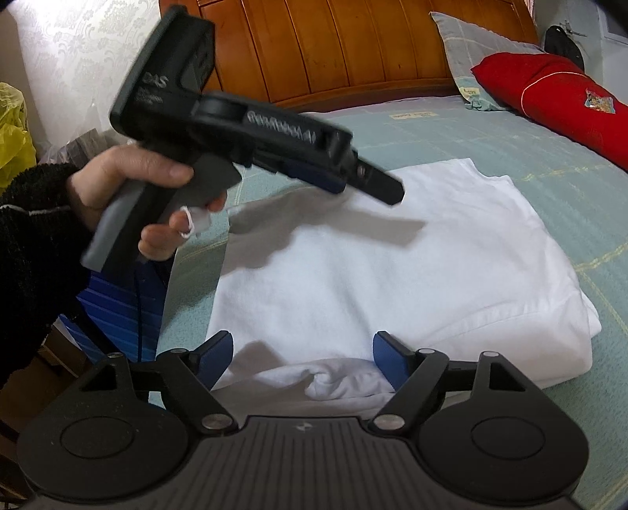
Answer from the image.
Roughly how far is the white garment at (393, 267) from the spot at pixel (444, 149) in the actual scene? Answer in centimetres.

approx. 31.1 cm

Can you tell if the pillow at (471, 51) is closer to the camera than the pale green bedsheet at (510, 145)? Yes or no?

no

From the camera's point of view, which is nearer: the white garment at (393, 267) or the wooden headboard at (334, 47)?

the white garment

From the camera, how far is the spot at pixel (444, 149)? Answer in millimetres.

approx. 391 mm

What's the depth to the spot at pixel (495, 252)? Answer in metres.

approx. 0.184 m

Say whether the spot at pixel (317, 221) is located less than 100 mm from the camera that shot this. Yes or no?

no

